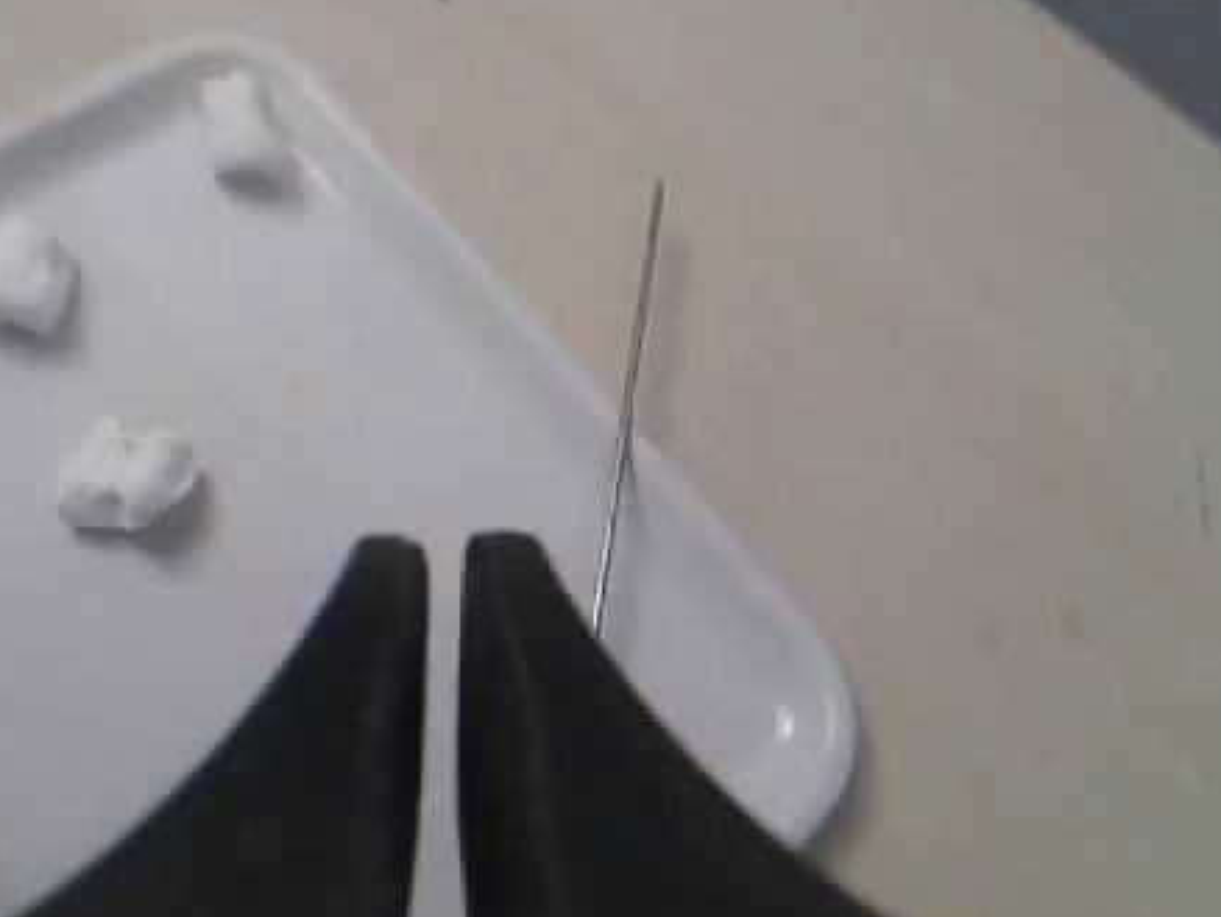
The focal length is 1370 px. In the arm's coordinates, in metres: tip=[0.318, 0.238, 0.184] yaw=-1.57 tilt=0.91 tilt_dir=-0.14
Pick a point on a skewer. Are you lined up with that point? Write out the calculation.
Skewer: at (634, 352)
Spot straight below the gripper: (253, 911)
Gap right in the image ≈ 0.095 m
Gap up in the image ≈ 0.147 m
Image right, in the arm's axes = (cos(yaw), sin(yaw)) = (cos(-1.57), sin(-1.57)) = (0.001, -1.000)
Image up, in the arm's axes = (-sin(yaw), cos(yaw)) = (1.000, 0.001)
Move = gap right * image right + gap up * image up = 0.095 * (0.001, -1.000) + 0.147 * (1.000, 0.001) = (0.147, -0.095) m
Goal = tip + move = (0.318, 0.238) + (0.147, -0.095) = (0.465, 0.143) m
Distance to move = sqrt(0.147^2 + (-0.095)^2) = 0.175 m
Lined up (within 0.02 m)? 0.175 >= 0.02, so no
